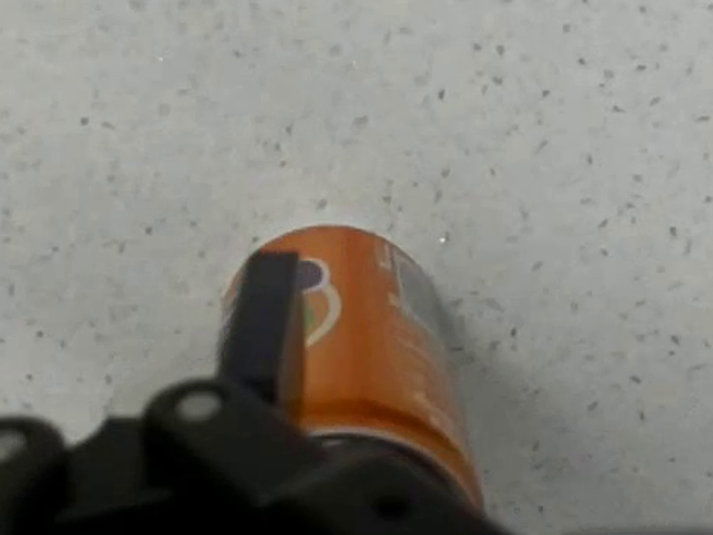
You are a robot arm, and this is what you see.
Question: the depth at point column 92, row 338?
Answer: Point column 92, row 338 sits about 29.2 cm away.

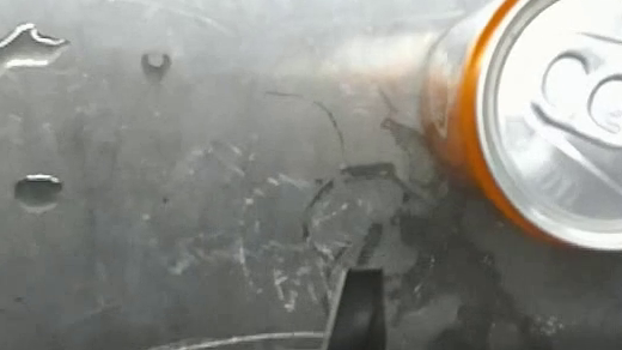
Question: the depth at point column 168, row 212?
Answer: Point column 168, row 212 sits about 25.7 cm away.

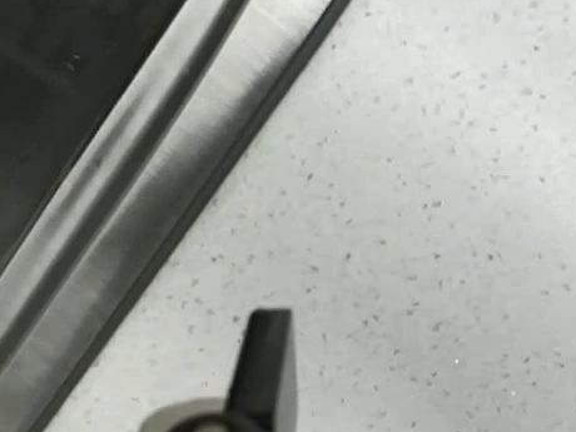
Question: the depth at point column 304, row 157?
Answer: Point column 304, row 157 sits about 36.3 cm away.

